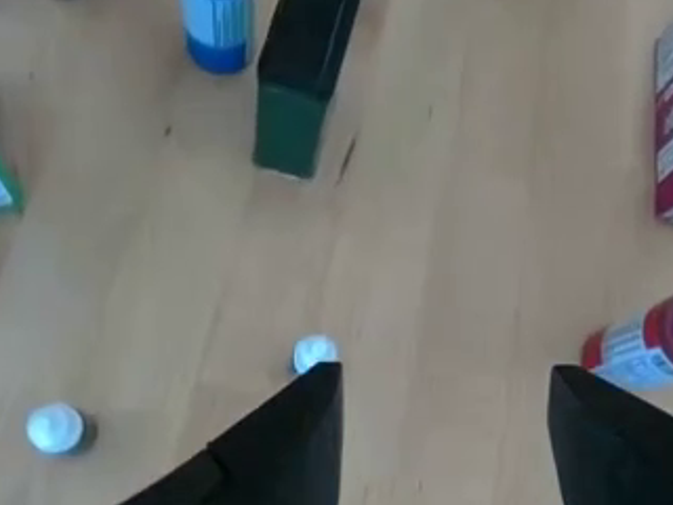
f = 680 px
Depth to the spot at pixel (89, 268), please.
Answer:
31.8 centimeters from the camera.
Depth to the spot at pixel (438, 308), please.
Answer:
33.0 centimeters from the camera.
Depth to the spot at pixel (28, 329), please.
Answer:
30.6 centimeters from the camera.
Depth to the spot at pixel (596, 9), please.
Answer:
40.1 centimeters from the camera.
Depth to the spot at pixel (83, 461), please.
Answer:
29.1 centimeters from the camera.
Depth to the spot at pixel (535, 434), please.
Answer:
31.5 centimeters from the camera.
